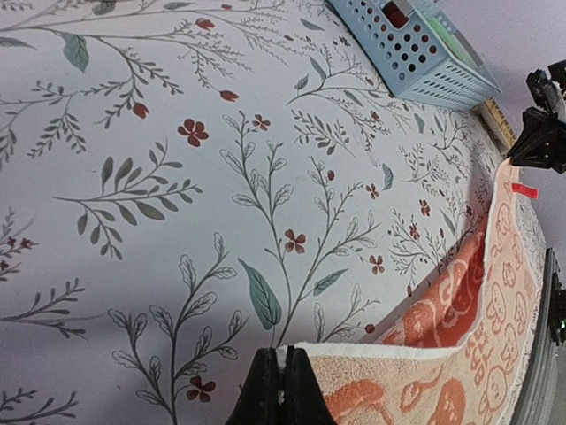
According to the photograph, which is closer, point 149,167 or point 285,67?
point 149,167

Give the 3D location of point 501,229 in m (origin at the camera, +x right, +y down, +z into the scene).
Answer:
(0.283, 0.027, 0.314)

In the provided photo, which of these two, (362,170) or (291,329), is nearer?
(291,329)

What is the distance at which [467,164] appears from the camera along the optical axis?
35.1 cm

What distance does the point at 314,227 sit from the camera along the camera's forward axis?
0.169 metres

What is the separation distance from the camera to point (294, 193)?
6.73 inches

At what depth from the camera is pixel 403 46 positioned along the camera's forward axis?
0.265 metres

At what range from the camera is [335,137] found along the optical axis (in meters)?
0.212

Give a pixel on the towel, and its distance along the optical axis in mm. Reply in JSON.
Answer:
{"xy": [416, 390], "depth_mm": 155}

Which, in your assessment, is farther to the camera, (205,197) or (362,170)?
(362,170)

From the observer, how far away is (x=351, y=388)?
13.4 cm

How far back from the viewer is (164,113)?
147 mm

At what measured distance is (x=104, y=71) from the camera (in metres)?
0.137

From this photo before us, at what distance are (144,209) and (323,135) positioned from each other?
5.21 inches

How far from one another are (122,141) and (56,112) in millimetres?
40

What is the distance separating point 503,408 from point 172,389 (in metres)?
0.335

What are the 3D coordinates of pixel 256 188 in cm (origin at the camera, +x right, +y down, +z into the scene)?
(-1.2, -1.1, 15.9)

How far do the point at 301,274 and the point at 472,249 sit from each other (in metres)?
0.193
